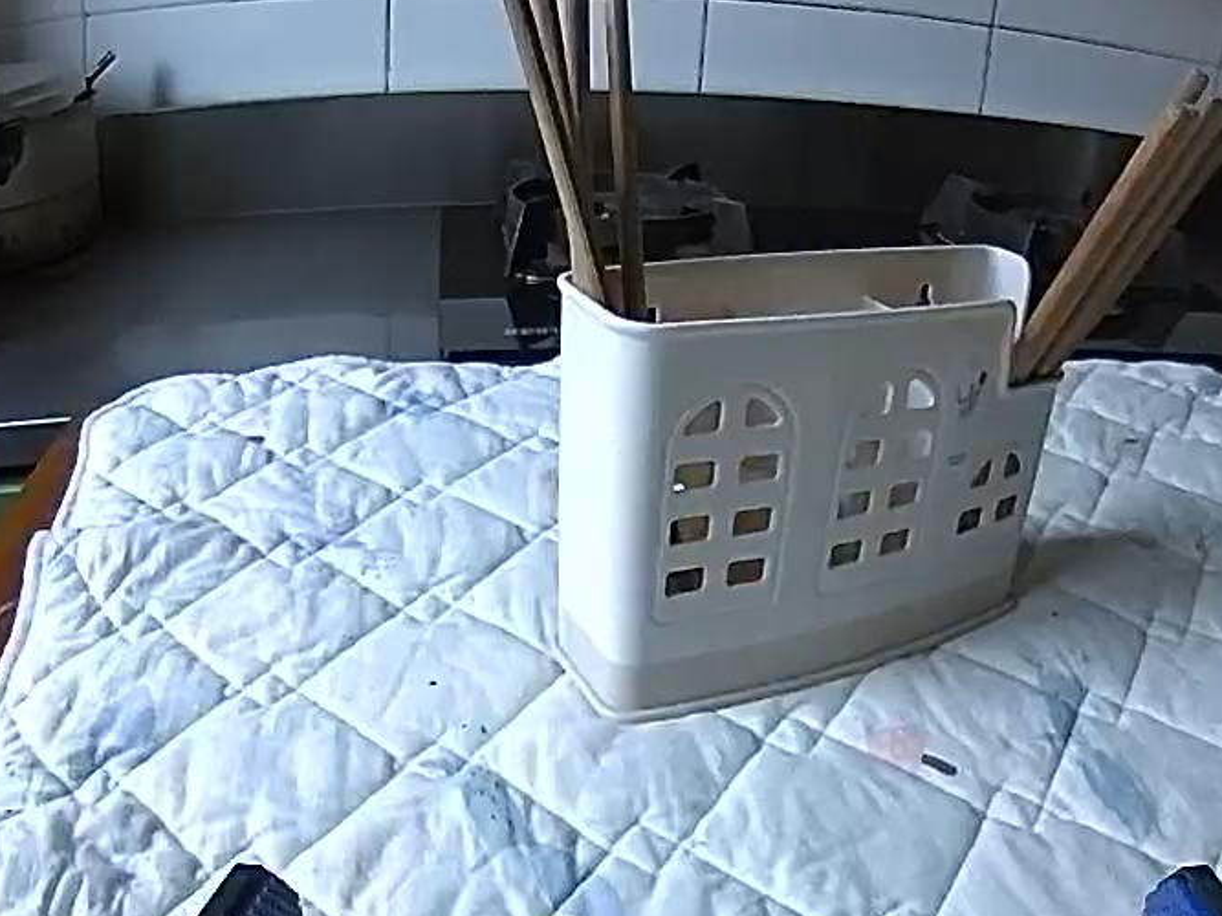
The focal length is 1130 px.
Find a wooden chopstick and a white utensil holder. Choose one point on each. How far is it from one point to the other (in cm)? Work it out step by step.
Wooden chopstick: at (521, 33), depth ~ 31.7 cm
White utensil holder: at (796, 464), depth ~ 37.2 cm
Offset in the image plane ~ 15.6 cm
Depth offset = 37.2 - 31.7 = 5.5 cm
Total distance = sqrt(offset in the image plane**2 + depth offset**2) = sqrt(15.6**2 + 5.5**2) = 16.5 cm
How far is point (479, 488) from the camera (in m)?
0.54
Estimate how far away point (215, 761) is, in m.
0.36
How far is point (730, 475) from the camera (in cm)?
36.3
